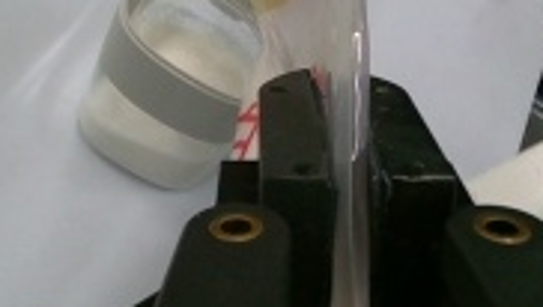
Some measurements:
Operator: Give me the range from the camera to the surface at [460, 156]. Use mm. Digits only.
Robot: 409
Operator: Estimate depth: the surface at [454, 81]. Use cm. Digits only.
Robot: 43.0
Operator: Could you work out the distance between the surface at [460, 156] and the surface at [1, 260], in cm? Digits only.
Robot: 27.2
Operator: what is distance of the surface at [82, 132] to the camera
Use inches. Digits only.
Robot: 12.5
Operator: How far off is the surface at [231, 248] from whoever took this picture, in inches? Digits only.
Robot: 2.8
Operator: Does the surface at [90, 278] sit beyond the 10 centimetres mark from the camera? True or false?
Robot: true
